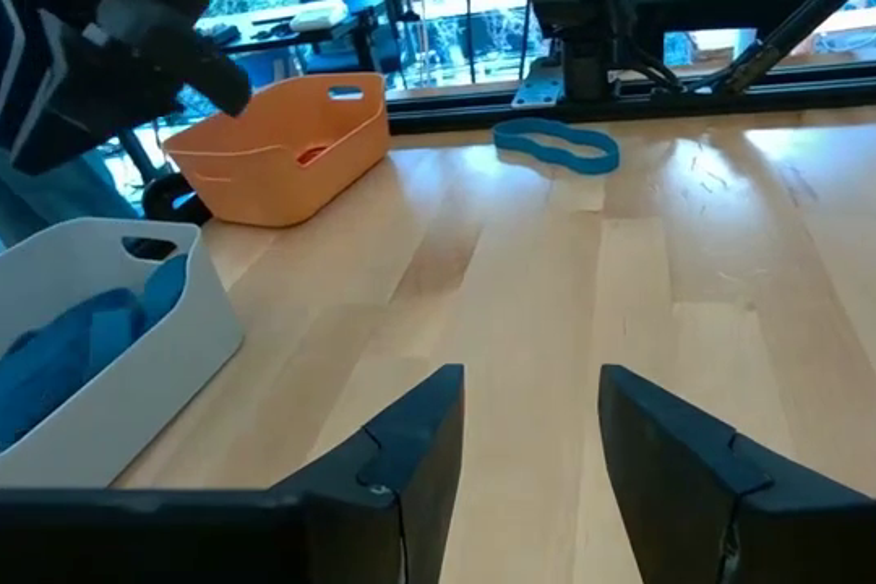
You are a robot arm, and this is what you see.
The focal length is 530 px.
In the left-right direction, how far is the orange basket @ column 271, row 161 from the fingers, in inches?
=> It comes to 7.3in left.
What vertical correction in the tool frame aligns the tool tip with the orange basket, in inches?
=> Offset is 0.6in up.
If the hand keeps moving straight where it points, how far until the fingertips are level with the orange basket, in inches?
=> The orange basket: 13.4in.
